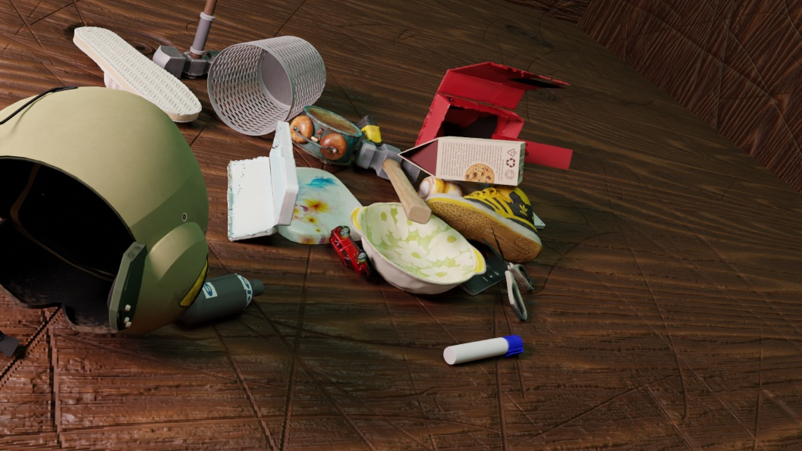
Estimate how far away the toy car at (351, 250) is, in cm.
99.5
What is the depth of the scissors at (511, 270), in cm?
110.3
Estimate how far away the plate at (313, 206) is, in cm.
109.4
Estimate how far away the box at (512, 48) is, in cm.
140.0
